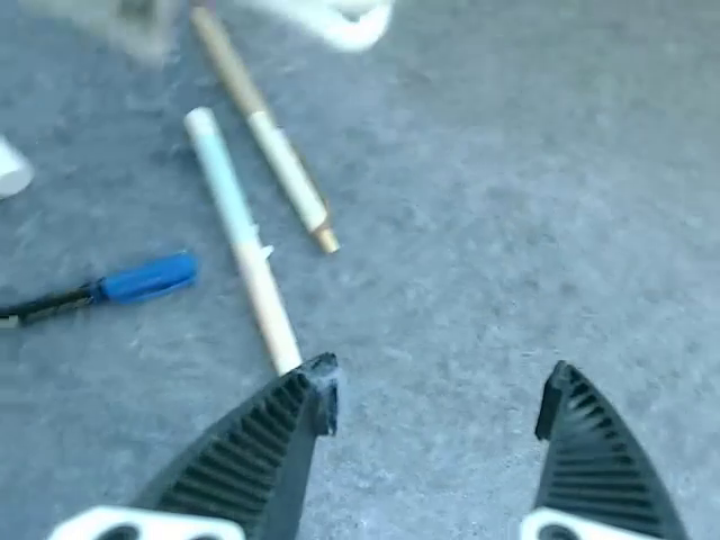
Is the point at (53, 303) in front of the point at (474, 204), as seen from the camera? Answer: yes
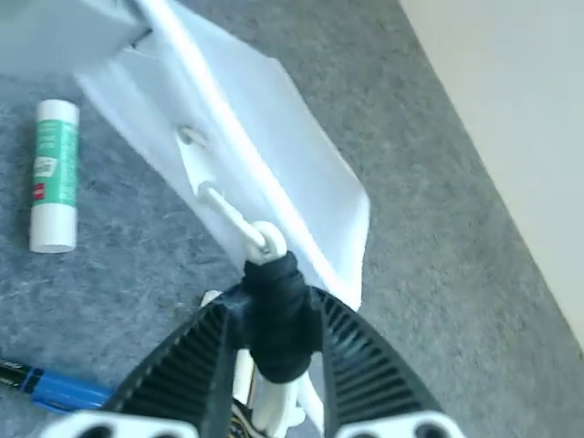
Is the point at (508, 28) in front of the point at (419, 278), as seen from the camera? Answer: no
